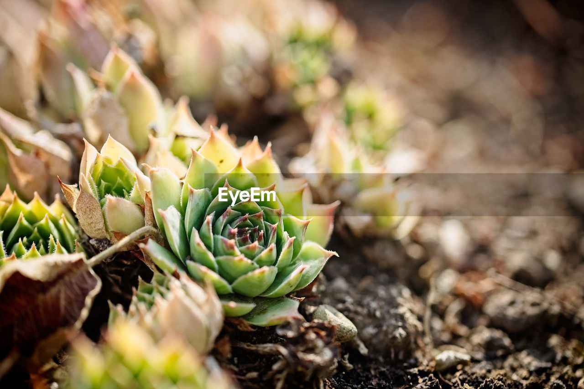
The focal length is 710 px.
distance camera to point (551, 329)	9.7 inches
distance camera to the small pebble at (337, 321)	8.0 inches
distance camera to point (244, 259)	7.0 inches
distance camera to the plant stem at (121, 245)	7.2 inches
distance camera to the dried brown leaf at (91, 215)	7.4 inches
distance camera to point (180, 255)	7.1 inches
